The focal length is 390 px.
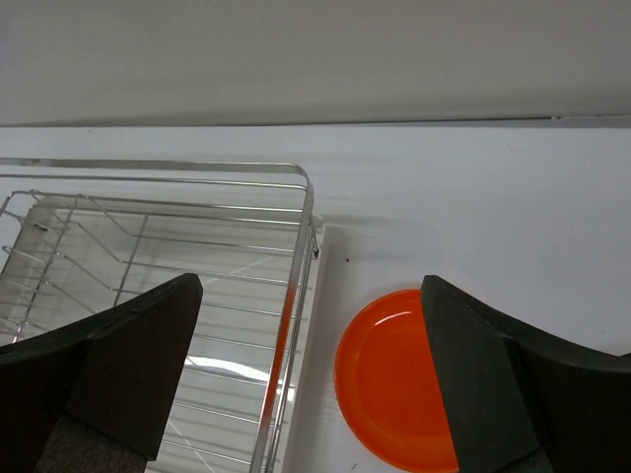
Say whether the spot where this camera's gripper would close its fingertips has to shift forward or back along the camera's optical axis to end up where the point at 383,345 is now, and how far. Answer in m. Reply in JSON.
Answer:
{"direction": "forward", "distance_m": 0.207}

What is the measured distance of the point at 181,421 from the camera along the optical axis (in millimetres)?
353

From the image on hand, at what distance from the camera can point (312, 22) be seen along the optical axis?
34.8 centimetres

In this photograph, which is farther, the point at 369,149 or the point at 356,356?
the point at 369,149

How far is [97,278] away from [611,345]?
1.692ft

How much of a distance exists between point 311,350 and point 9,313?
0.362 metres

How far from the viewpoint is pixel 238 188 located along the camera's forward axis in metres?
0.454

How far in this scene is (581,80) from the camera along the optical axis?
14.60 inches

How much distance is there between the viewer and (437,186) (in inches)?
16.25

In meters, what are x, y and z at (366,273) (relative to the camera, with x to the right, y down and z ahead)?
(0.043, 0.040, 0.394)

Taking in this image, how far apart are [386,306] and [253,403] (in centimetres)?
14.9

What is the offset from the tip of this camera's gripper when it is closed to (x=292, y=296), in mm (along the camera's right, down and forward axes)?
(-16, 24, 119)

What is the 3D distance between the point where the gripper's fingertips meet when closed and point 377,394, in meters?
0.234

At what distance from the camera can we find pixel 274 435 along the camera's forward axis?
29.6 centimetres

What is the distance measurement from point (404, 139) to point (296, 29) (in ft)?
0.551

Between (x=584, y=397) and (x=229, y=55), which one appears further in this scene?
(x=229, y=55)

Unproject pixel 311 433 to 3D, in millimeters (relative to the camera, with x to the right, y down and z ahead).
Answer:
(-12, 181, 348)

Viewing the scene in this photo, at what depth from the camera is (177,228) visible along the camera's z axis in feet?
1.441

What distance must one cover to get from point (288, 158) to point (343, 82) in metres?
0.110

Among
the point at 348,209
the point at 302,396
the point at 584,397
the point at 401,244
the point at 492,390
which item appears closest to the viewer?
the point at 584,397

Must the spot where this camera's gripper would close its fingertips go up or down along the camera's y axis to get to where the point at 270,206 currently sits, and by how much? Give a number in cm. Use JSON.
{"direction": "up", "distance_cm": 4.9}

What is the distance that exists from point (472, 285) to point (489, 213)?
0.255 feet

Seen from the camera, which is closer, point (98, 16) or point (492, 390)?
point (492, 390)

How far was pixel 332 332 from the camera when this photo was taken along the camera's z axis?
37.9 centimetres

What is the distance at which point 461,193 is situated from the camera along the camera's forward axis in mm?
404

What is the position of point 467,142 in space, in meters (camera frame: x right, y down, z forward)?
(0.158, -0.101, 0.424)

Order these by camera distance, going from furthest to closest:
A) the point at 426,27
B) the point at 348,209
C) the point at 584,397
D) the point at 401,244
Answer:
the point at 348,209, the point at 401,244, the point at 426,27, the point at 584,397
